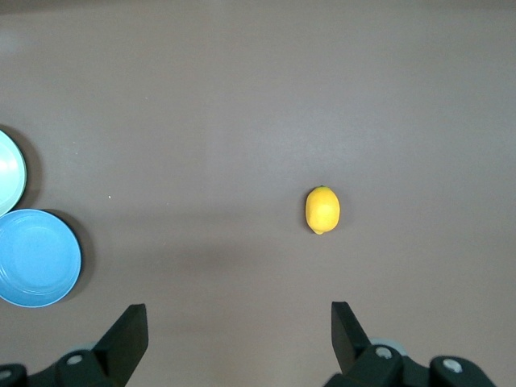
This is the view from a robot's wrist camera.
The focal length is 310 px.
Question: What's the overall length of the yellow fruit (mm)? Just the number.
Answer: 88

Question: How much is the width of the yellow fruit (mm)? Just the number.
Answer: 62

